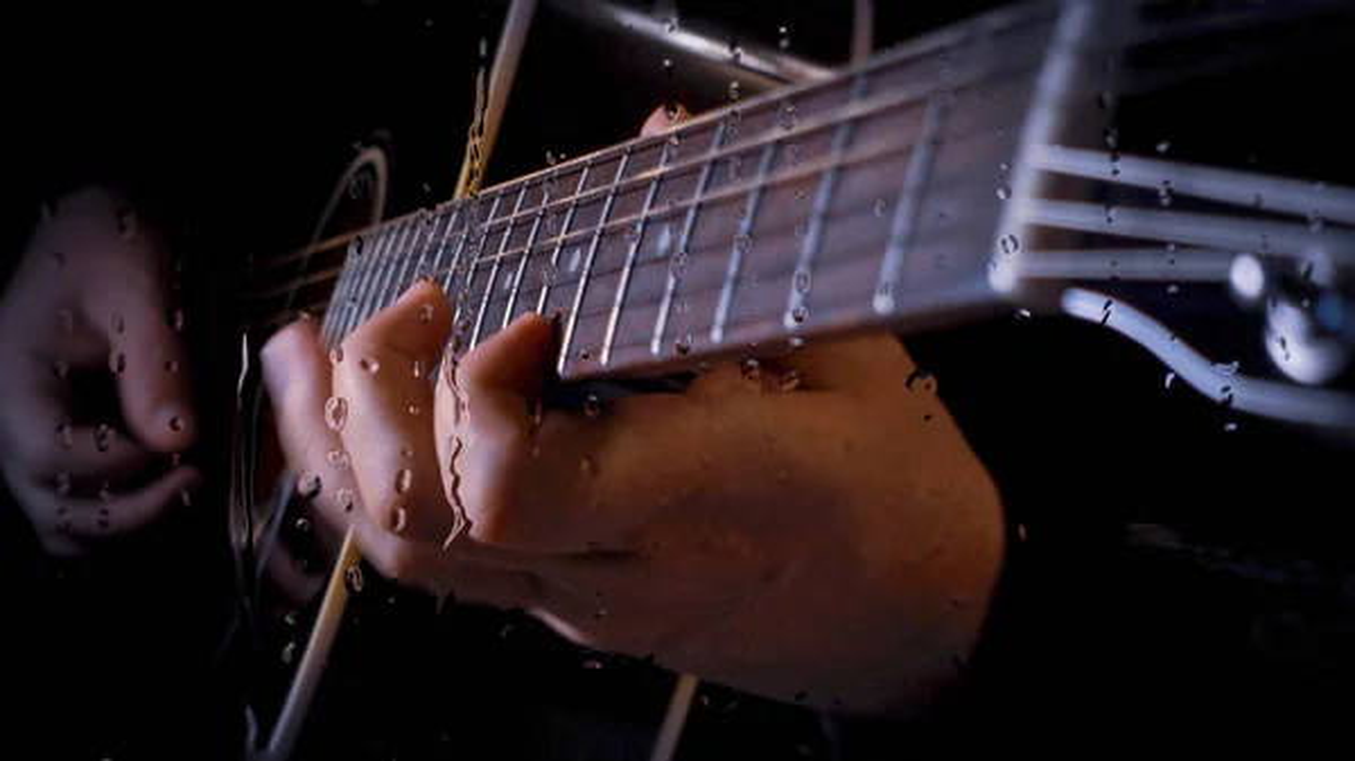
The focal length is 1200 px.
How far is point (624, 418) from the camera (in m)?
0.238
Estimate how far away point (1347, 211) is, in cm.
14.9
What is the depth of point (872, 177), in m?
0.195
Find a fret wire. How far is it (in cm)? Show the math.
Pixel: (820, 211)
Edges: (789, 328), (861, 75)
Size in the image = sqrt((861 - 789)^2 + (328 - 75)^2) = 263 px
True size: about 4.4 cm
Depth = focal length * true size / size in the image = 1200 * 4.4 / 263 = 20.1 cm
